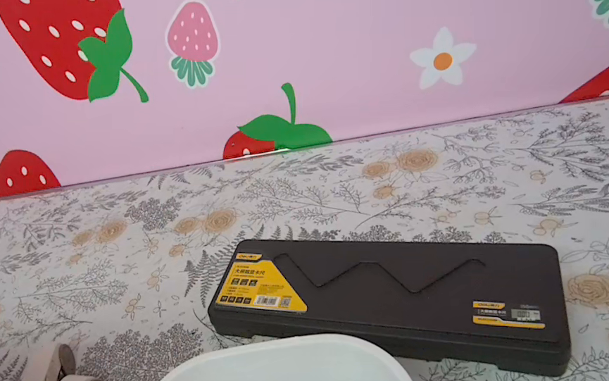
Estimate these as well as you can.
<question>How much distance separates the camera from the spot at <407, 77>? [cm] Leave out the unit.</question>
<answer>58.1</answer>
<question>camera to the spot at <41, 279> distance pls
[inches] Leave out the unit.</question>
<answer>19.9</answer>
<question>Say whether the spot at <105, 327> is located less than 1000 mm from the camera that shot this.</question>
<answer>yep</answer>
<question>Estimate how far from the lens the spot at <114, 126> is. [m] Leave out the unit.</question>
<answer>0.651</answer>
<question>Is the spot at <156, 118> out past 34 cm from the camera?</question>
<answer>yep</answer>
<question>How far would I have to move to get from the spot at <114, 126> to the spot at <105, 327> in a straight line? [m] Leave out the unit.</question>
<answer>0.321</answer>
